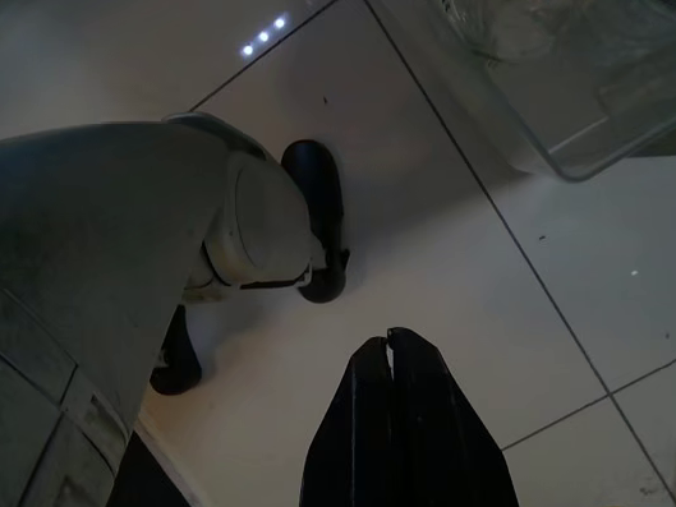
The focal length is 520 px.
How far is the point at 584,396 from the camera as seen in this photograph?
643 millimetres

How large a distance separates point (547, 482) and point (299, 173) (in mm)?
518

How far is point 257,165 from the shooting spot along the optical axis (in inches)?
11.39

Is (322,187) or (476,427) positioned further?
(322,187)

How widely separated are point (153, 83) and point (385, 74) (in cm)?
27.2

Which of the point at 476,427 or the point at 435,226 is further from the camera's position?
the point at 435,226

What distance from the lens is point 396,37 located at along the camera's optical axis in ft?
1.848

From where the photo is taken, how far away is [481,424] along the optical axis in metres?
0.076

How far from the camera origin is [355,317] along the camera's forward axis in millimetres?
649

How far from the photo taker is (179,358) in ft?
2.101

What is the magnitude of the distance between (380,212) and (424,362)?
0.540m

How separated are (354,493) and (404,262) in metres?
0.569

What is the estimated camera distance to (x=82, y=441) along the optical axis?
0.375 ft

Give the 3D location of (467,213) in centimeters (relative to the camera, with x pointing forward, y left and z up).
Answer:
(61.3, -15.5, 4.7)

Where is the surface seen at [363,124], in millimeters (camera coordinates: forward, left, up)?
(600, -29, 151)

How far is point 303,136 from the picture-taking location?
61.1 centimetres

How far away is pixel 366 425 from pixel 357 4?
0.575 metres

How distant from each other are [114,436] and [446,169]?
20.96 inches

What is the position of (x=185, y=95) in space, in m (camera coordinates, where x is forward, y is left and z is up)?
(0.611, 0.182, 0.189)

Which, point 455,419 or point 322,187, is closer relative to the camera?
point 455,419

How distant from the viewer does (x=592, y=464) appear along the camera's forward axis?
2.160ft
